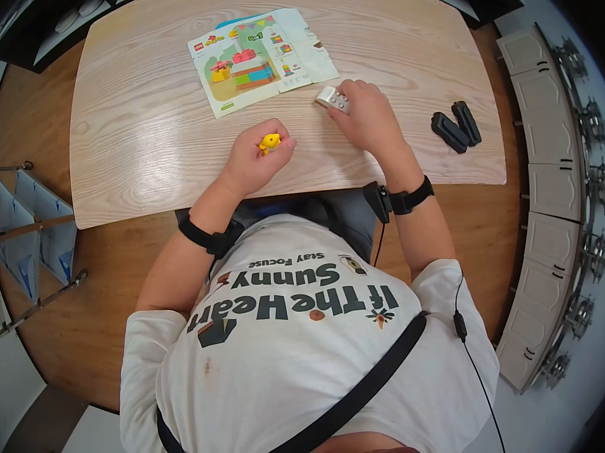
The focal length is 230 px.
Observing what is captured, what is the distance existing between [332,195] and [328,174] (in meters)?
0.22

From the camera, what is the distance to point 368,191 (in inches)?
14.29

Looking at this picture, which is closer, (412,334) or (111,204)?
(412,334)

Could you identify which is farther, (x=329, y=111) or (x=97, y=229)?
(x=97, y=229)

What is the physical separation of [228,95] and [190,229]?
24.1 centimetres

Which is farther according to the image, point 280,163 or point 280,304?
point 280,163

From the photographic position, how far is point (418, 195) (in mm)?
314

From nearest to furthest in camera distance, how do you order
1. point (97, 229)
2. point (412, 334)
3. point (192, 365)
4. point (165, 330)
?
1. point (192, 365)
2. point (412, 334)
3. point (165, 330)
4. point (97, 229)

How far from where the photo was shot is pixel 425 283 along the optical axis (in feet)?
1.00

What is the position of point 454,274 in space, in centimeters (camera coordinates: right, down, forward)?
(23.4, 6.9, 29.6)

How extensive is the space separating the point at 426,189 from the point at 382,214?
0.296ft

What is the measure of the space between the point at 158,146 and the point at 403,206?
1.383 feet

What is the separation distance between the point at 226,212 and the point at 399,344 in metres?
0.27

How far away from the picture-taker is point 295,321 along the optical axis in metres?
0.21

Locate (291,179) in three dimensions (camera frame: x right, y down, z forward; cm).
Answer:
(-1.9, -8.0, 39.0)

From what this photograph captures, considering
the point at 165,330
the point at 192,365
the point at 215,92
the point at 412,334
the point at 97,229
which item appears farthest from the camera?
the point at 97,229

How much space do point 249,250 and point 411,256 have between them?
268 mm

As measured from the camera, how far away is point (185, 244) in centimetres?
29.1

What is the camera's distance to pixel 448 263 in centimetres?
31.1

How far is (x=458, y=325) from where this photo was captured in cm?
20.3

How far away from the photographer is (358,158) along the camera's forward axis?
1.319 feet

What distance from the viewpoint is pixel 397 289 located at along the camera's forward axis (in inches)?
10.11

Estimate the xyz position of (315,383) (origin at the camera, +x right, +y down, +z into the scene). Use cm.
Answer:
(1.3, 12.4, 15.4)
